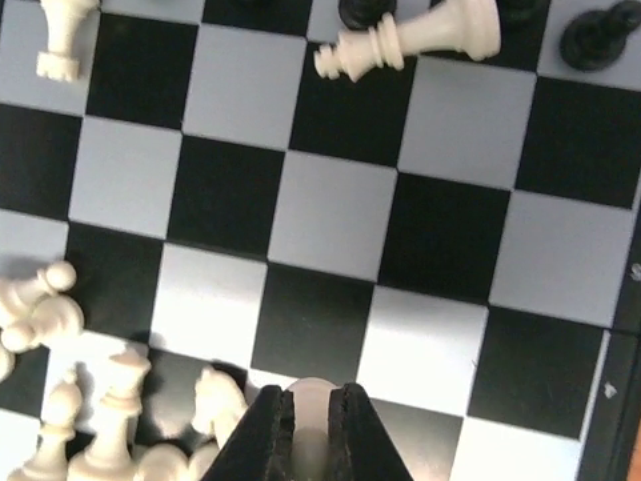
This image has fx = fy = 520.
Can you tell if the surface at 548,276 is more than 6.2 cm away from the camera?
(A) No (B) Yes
(B) Yes

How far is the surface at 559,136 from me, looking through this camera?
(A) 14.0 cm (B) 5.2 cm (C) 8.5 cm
(A) 14.0 cm

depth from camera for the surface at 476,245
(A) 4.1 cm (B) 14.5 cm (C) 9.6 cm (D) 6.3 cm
(B) 14.5 cm

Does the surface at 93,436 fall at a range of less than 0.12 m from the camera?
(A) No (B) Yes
(A) No

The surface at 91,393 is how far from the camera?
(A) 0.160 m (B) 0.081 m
(A) 0.160 m

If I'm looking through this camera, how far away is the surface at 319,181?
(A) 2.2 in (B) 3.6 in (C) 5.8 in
(C) 5.8 in

